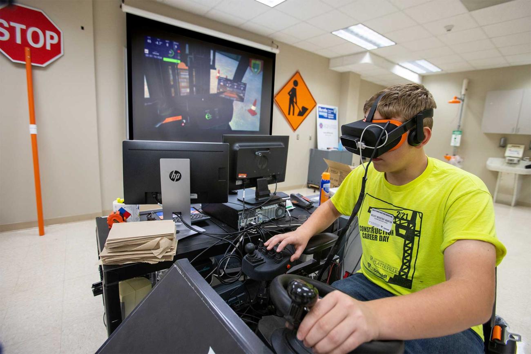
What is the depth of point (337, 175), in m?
2.32
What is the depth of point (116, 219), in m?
1.30
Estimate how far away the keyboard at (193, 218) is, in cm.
154.1
